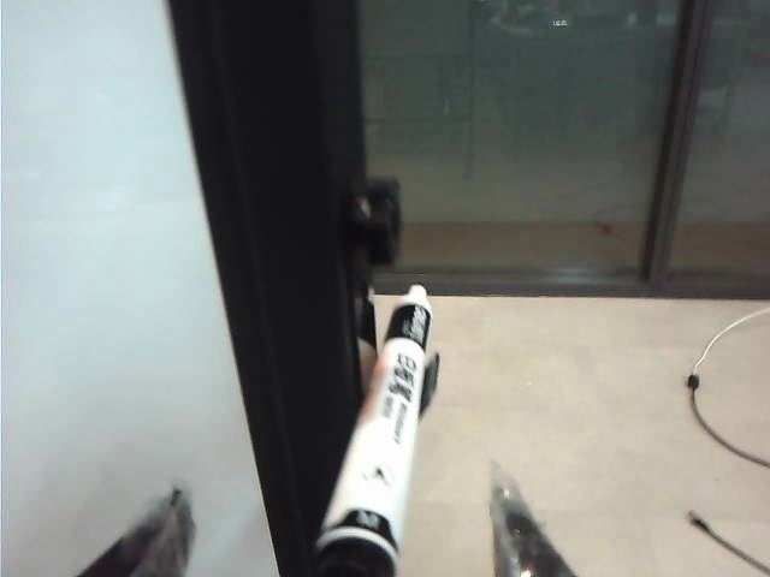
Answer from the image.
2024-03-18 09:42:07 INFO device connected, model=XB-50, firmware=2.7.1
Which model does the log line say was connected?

XB-50

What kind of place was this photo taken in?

Indoors, in a room with a light floor and glass panels

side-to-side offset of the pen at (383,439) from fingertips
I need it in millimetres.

6 millimeters to the right

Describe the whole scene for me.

A white and black marker with dark lettering is next to a thick black frame that edges a pale white panel. Behind it are a light floor with a couple of cables on the right and dark-framed glass panels. The tips of two gripper fingers show at the bottom of the view.

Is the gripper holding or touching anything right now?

No, its fingers are open and don't appear to be holding anything.

